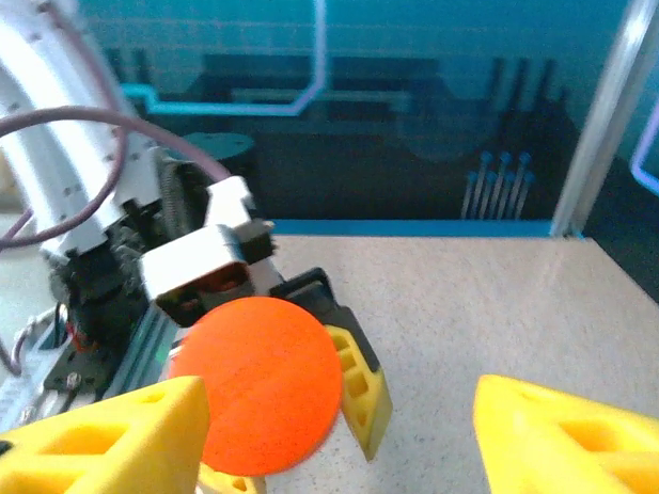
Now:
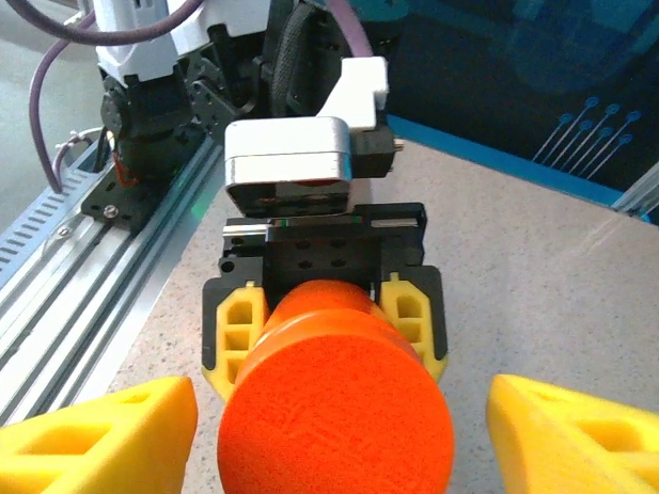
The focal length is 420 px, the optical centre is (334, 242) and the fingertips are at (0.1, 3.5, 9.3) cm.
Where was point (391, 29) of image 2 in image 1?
[242, 159]
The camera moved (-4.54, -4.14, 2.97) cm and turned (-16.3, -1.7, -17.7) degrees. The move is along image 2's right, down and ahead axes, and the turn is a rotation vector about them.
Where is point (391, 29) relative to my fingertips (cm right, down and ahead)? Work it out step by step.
Same point in image 1: (242, 159)
Lens distortion: small
Corrected for the turn = (242, 159) rotated by (16.3, 1.7, 17.7) degrees = (298, 0)
Parallax in x = 298 − 391 = -93 px
Pixels from centre = 298 − 334 = -36 px
Depth = (focal length × move right − pixels from centre × move ahead) ÷ parallax = (420 × (-4.54) − (-36) × 2.97) ÷ (-93) = (-1906.8 − (-106.92)) ÷ (-93) = -1799.88 ÷ (-93) = 19.4 cm
Right of the camera = (x − centre x) × depth ÷ focal length = (391 − 334) × 19.4 ÷ 420 = 2.6 cm
Down from the camera = (y − centre y) × depth ÷ focal length = (29 − 242) × 19.4 ÷ 420 = -9.8 cm
From the fingertips = (right, down, depth) − fingertips = (2.6, -9.8, 19.4) − (0.1, 3.5, 9.3) = (2.5, -13.3, 10.1) cm
Between the fingers? no
